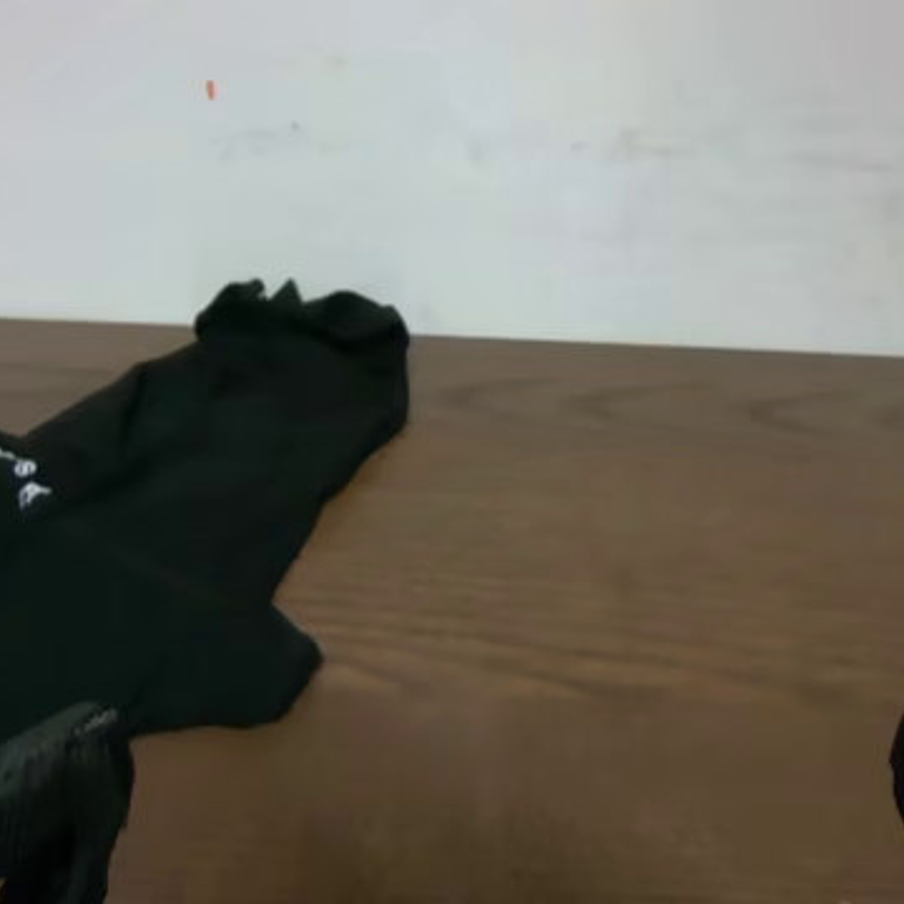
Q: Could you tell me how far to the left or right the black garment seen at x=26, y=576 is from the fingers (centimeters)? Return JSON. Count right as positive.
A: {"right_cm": -21}
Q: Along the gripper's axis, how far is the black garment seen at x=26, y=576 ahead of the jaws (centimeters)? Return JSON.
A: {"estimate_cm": 22}
